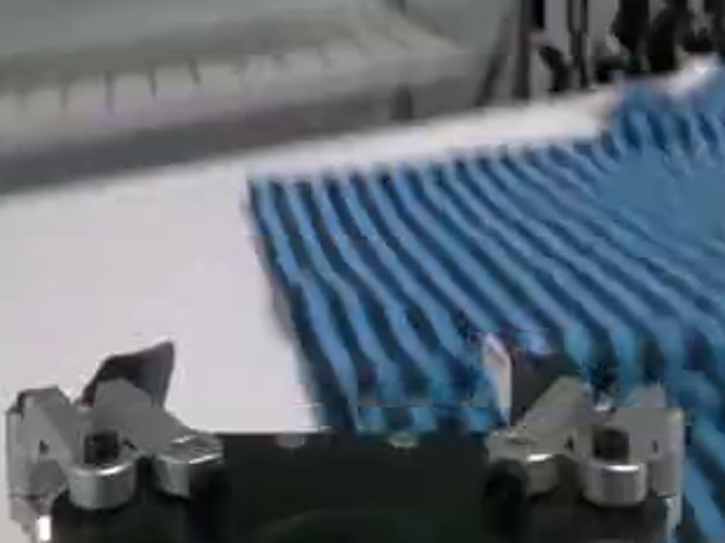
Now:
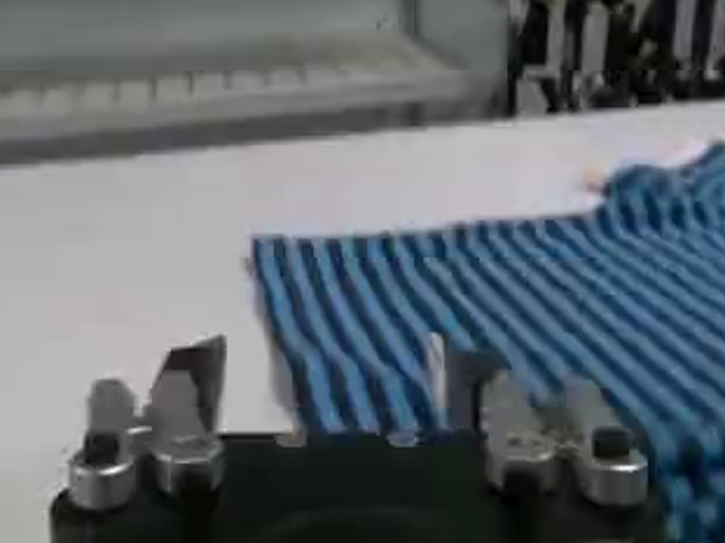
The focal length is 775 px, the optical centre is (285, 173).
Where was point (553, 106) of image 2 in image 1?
[560, 77]
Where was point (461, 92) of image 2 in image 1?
[456, 71]
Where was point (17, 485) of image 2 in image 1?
out of view
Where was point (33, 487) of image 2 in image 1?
out of view
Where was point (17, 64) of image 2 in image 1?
out of view
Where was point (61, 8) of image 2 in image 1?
out of view
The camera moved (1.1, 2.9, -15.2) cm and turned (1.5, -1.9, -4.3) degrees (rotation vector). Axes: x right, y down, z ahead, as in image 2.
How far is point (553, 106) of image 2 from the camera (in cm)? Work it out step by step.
Same point in image 1: (560, 77)
Lens distortion: small
Corrected for the turn = (560, 77) rotated by (-1.5, 1.9, 4.3) degrees = (594, 118)
Shift in x = 594 − 553 = 41 px
Pixels from centre = 594 − 285 = 309 px
Depth = (focal length × move right − pixels from centre × move ahead) / shift = (775 × 1.1 − 309 × (-15.2)) / 41 = (852.5 − (-4696.8)) / 41 = 5549.3 / 41 = 135.3 cm
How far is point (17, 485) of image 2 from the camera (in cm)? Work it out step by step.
Same point in image 1: out of view, so can't triangulate
Depth by eye ≈ 31.0 cm
